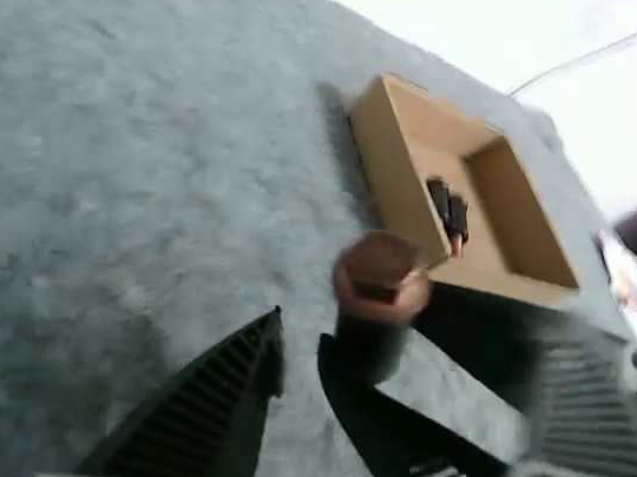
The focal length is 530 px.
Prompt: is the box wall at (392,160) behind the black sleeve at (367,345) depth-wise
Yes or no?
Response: yes

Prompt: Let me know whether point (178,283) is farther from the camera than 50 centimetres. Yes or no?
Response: no

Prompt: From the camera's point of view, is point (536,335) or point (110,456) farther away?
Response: Point (536,335).

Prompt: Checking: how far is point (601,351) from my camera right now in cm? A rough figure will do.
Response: About 11 centimetres from the camera.

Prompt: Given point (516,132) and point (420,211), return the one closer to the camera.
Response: Point (420,211) is closer to the camera.

